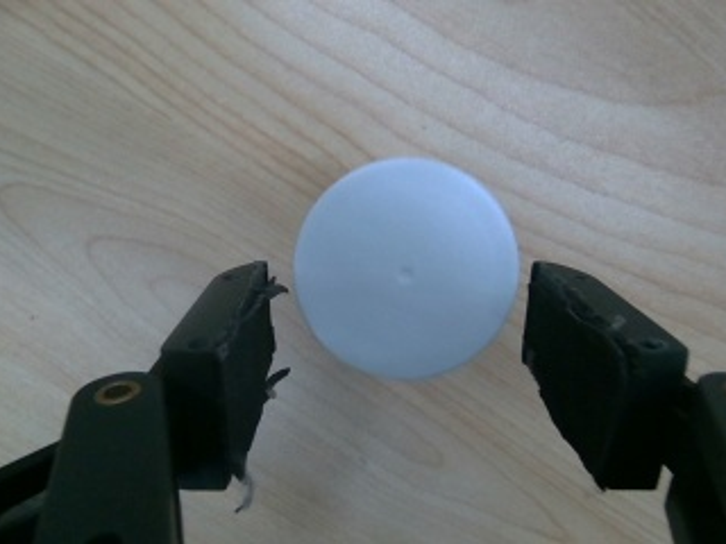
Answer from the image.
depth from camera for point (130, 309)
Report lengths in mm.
146 millimetres

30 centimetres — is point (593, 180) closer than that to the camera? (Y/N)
Y

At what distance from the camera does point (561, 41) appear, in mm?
131 millimetres

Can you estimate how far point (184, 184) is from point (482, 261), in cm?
9.2 centimetres

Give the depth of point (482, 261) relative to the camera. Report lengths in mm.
86 millimetres

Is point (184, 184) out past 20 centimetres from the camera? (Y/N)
N

